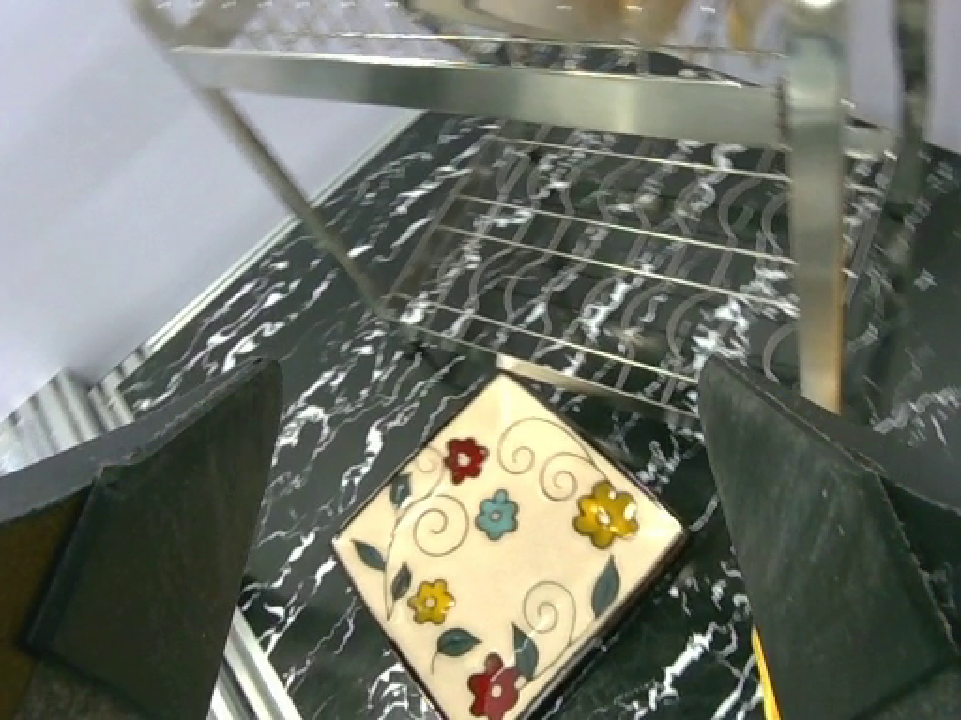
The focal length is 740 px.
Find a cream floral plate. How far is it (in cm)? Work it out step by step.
Location: (509, 542)
Edge pixels: (404, 657), (593, 449)
Size in the image = √((593 − 404)² + (657 − 449)²) = 281 px
Actual size ≈ 20.5 cm
Depth = focal length × actual size / size in the image = 740 × 20.5 / 281 = 54.0 cm
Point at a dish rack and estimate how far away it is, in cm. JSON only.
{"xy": [588, 293], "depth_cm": 68.1}
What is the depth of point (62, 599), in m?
0.074
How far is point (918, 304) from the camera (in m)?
0.567
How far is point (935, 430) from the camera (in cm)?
51.0
